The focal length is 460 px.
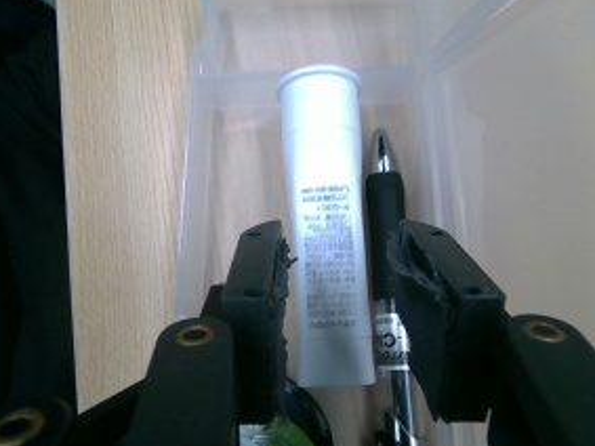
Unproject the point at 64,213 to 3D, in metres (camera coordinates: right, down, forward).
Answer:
(-0.099, -0.004, 0.195)

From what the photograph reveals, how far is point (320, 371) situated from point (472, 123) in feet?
0.317

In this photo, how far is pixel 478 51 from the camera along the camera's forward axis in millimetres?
160

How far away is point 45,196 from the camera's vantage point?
0.198m

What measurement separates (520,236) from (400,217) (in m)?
0.039

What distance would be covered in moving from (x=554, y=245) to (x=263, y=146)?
0.098 m

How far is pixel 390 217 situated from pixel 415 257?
46 millimetres

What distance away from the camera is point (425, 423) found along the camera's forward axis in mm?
129

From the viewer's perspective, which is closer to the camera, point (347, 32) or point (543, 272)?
point (543, 272)

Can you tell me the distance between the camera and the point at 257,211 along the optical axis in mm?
150

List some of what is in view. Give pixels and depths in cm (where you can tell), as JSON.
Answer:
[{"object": "white tube", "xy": [326, 226], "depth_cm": 11.8}, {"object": "clear plastic tray", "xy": [207, 99]}]

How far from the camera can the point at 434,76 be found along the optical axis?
159mm

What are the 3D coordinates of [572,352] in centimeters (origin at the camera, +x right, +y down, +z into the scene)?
(3.9, 1.8, 6.3)

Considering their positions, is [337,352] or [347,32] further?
[347,32]

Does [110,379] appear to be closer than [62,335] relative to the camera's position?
Yes

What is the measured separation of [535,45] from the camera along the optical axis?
0.522 feet

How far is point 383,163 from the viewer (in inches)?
5.64

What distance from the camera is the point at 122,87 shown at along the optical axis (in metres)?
0.166
